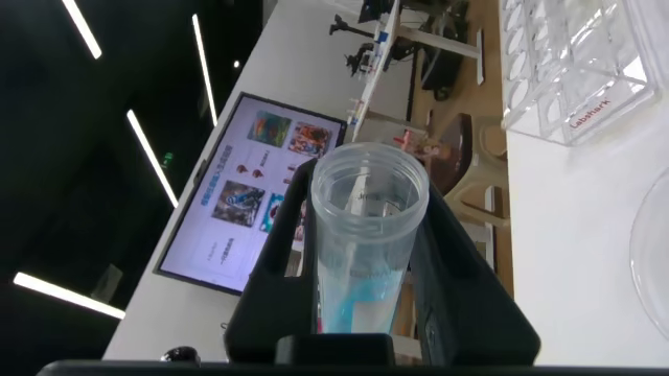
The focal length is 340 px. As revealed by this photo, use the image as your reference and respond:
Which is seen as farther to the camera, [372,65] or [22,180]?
[22,180]

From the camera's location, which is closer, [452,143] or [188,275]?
[452,143]

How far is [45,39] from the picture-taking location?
321.9 centimetres

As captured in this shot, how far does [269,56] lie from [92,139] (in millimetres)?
2349

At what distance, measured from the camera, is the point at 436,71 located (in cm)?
276.7

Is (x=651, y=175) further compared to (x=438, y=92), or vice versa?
(x=438, y=92)

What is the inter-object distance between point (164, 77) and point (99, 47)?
1133 millimetres

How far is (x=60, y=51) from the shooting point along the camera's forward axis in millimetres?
3381

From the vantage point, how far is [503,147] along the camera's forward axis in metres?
1.80

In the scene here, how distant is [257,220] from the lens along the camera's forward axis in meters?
2.85

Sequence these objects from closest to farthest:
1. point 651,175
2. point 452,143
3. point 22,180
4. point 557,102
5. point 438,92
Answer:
point 651,175
point 557,102
point 452,143
point 438,92
point 22,180

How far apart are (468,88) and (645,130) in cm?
249.2

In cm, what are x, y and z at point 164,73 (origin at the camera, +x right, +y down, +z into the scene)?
(-238.8, -164.8, 488.0)

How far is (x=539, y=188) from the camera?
1.130 ft

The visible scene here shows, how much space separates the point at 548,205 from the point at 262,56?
422.8 cm

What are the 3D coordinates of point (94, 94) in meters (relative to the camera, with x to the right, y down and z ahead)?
(-2.727, -1.076, 3.892)

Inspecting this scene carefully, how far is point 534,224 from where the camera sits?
33.7cm

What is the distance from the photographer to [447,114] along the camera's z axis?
278.9 cm

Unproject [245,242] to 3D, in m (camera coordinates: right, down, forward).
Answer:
(-0.682, 0.458, 2.753)

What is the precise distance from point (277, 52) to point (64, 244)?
11.425ft

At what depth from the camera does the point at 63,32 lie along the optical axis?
3361mm

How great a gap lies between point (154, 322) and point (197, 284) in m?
0.53

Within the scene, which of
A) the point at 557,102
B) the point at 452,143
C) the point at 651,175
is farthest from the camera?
the point at 452,143
